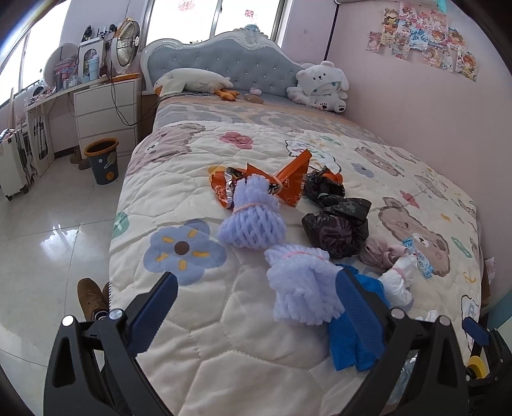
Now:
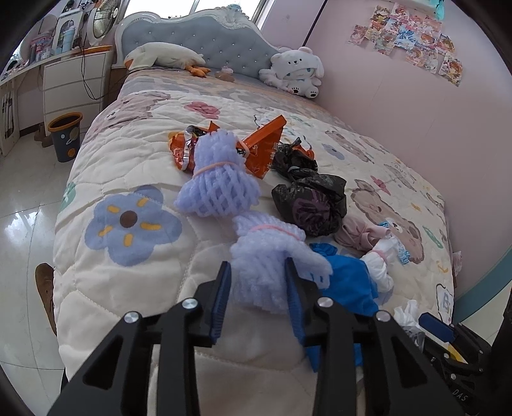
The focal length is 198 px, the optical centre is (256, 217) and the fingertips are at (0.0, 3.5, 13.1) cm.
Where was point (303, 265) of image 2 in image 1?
[330, 282]
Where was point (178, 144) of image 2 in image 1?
[218, 182]
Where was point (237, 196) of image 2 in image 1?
[265, 232]
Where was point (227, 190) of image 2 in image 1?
[257, 227]
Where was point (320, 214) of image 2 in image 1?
[343, 239]
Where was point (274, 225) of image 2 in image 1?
[301, 251]
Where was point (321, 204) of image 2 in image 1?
[343, 230]
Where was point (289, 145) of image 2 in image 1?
[317, 172]
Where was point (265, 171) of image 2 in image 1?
[297, 200]
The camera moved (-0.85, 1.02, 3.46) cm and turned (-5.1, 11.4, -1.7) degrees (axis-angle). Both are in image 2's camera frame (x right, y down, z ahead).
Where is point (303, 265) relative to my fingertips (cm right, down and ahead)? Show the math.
In image 1: (330, 282)
Lens distortion: too large to triangulate
Depth ≈ 11.9 cm
Right of the camera ≈ 3.0 cm
Down from the camera ≈ 3.0 cm
Offset = (right, down, depth) − fingertips = (3.0, 3.0, 11.9) − (0.0, 3.5, 13.1) = (3.0, -0.5, -1.2) cm
Would the fingertips close on that exact spot? maybe
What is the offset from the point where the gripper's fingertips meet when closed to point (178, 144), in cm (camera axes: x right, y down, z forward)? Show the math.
In image 1: (218, 182)
Lens distortion: too large to triangulate
Depth ≈ 21.3 cm
Right of the camera ≈ -9.4 cm
Down from the camera ≈ -8.8 cm
Offset = (right, down, depth) − fingertips = (-9.4, -8.8, 21.3) − (0.0, 3.5, 13.1) = (-9.4, -12.3, 8.2) cm
Would the fingertips close on that exact spot? no
